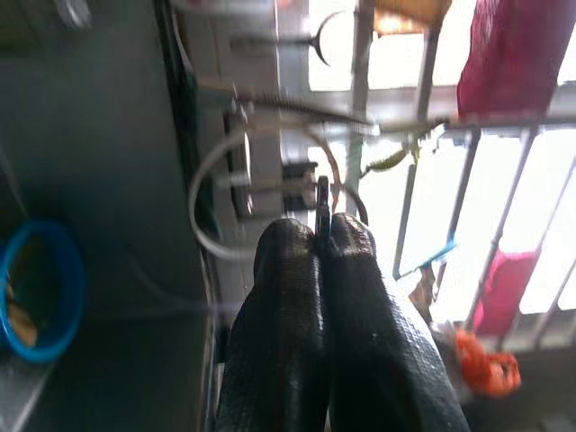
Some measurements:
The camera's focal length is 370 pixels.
<question>Judging by depth only, is the spot at pixel (279, 242) nearer to the viewer than the spot at pixel (530, 49)?
A. Yes
B. No</question>
<answer>A</answer>
<question>The spot at pixel (308, 179) is how far from the camera?
A. 56.4 cm
B. 13.4 cm
C. 27.5 cm</question>
<answer>A</answer>
<question>Work out which of the spot at pixel (193, 290) and the spot at pixel (45, 203) is closer to the camera.
A. the spot at pixel (45, 203)
B. the spot at pixel (193, 290)</question>
<answer>A</answer>
<question>Distance of the spot at pixel (175, 227) from the lens?
A. 113.8 cm
B. 52.4 cm</question>
<answer>B</answer>
<question>If I'm looking through this camera, how far away is the spot at pixel (552, 283)?
A. 44.9 cm
B. 24.6 cm
C. 82.1 cm</question>
<answer>C</answer>
<question>Find the distance between the spot at pixel (530, 49) and the spot at pixel (308, 179).
A. 38.6 cm
B. 21.6 cm
C. 12.1 cm</question>
<answer>A</answer>
